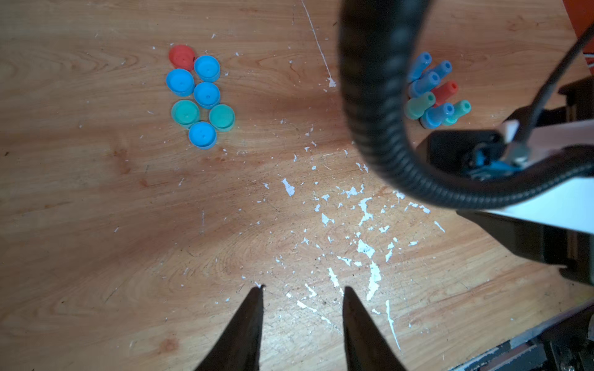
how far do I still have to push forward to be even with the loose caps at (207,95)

It's 17.8 centimeters.

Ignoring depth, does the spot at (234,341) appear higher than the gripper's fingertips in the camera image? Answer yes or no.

No.

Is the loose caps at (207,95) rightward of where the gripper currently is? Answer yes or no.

no

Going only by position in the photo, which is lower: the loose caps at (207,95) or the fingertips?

The fingertips are lower in the photo.

